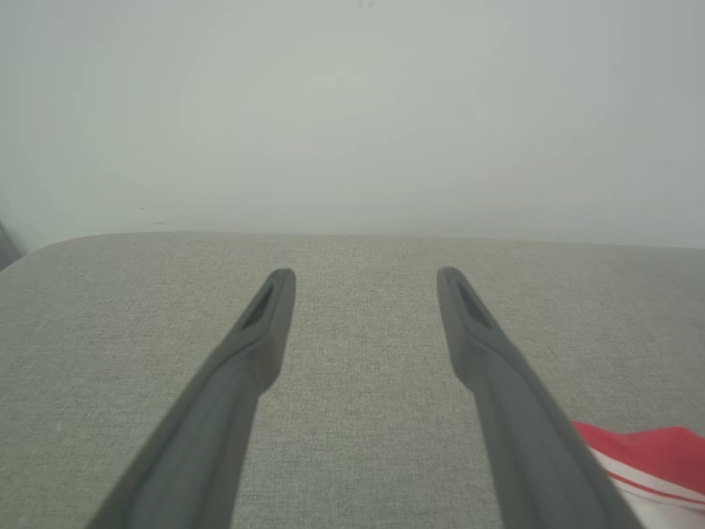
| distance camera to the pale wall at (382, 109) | 0.534m. |
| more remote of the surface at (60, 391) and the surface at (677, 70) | The surface at (677, 70). |
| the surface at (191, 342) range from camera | 0.293m. |
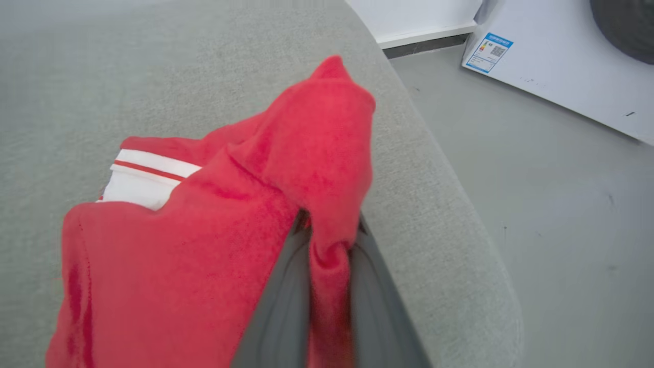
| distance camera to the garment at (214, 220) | 0.150m. |
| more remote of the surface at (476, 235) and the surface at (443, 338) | The surface at (476, 235). |
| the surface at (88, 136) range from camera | 0.190m. |
